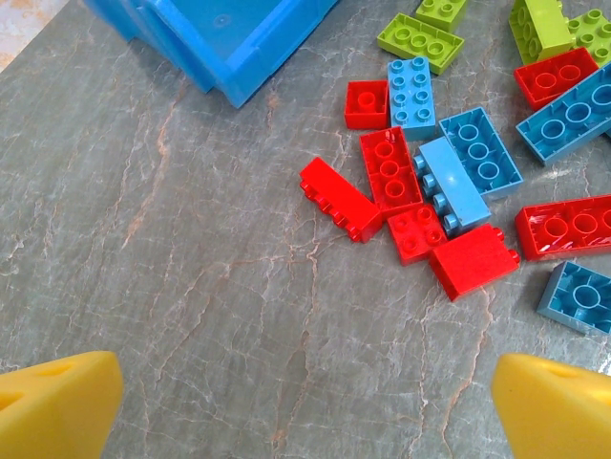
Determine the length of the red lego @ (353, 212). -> I make the red lego @ (353, 212) about 68 millimetres.
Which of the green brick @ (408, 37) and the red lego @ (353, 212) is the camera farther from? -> The more distant is the green brick.
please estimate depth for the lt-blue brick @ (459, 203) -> Roughly 237 millimetres from the viewpoint.
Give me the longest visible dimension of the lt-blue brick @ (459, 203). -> I'd say 65 millimetres.
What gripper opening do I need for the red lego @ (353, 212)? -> 26 millimetres
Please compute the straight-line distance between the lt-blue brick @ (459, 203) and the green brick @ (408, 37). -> That's roughly 163 millimetres.
